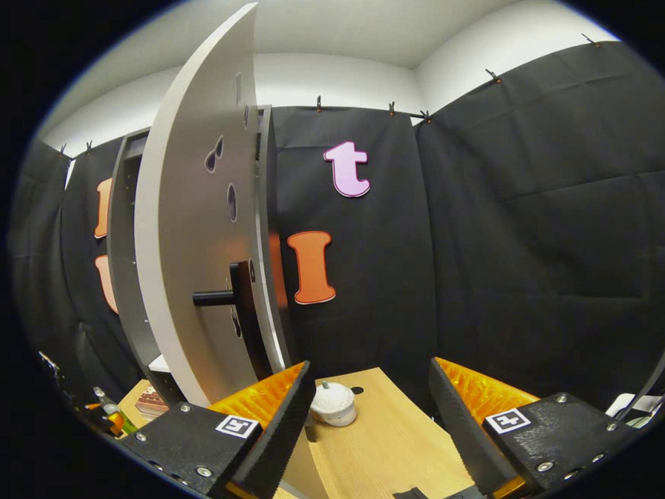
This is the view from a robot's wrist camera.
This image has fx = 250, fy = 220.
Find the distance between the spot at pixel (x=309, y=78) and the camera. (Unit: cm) 148.7 cm
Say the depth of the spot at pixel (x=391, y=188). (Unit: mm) 1170 mm
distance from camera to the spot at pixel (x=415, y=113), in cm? 122.3 cm
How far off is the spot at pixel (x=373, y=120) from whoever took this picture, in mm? 1172 mm
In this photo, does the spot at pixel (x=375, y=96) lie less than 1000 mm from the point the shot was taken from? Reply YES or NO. NO
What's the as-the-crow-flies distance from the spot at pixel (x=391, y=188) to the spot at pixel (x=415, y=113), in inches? 25.0 in
